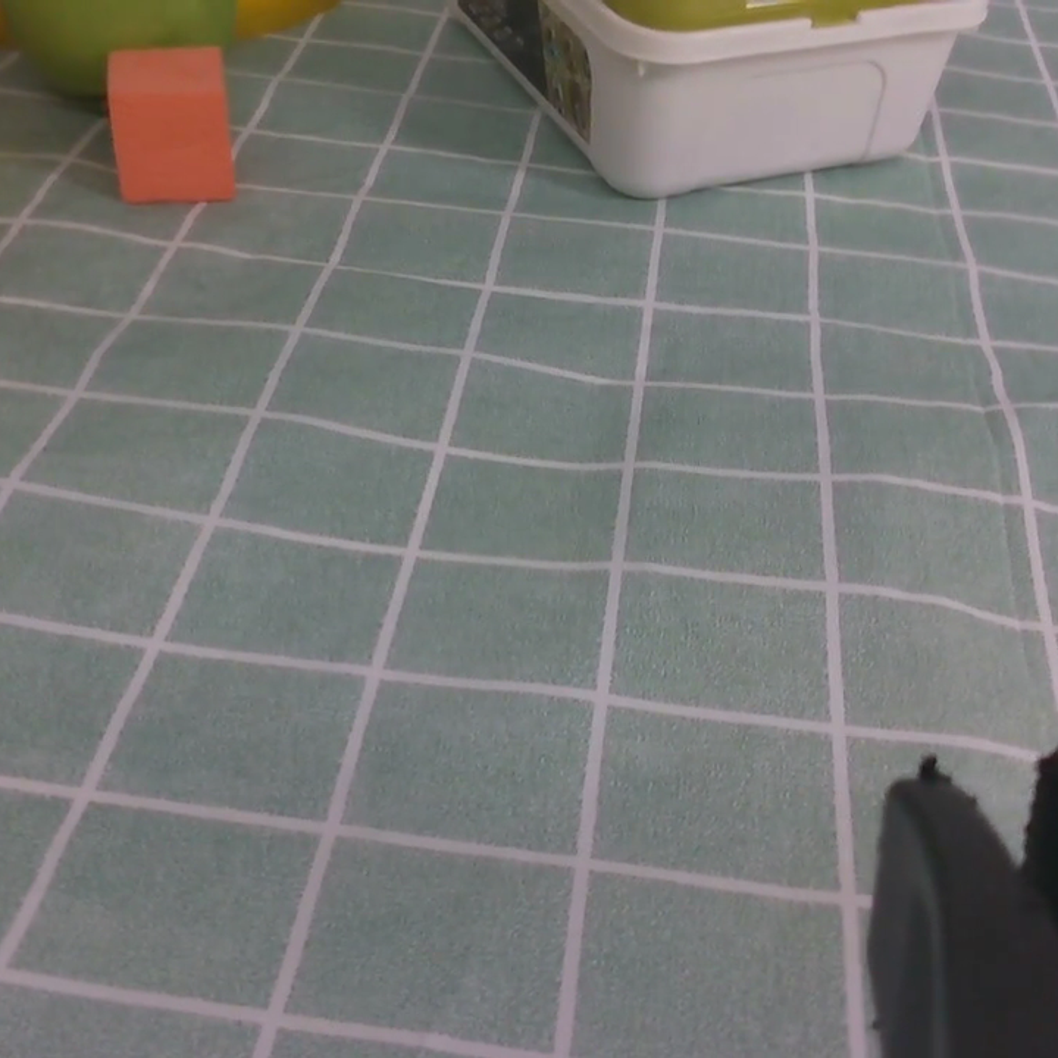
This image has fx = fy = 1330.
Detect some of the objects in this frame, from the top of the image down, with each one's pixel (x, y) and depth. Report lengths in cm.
- orange block: [169, 109]; 40.4 cm
- white plastic container: [657, 113]; 41.2 cm

